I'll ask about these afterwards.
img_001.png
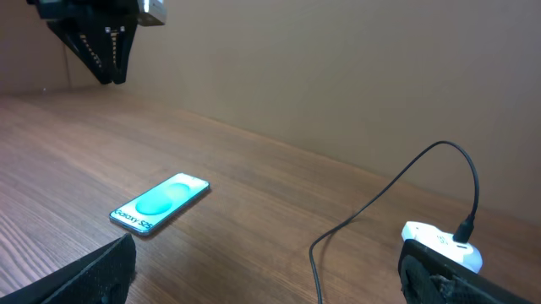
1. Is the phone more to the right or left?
Left.
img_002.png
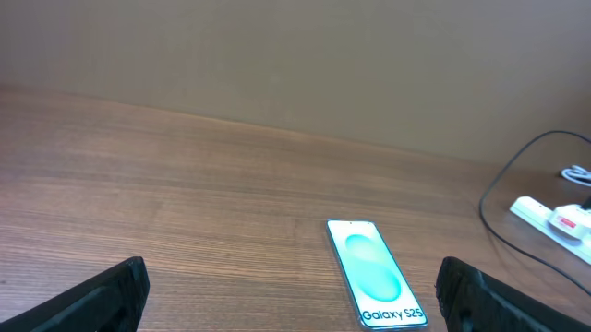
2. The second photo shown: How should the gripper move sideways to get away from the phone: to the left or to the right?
Left.
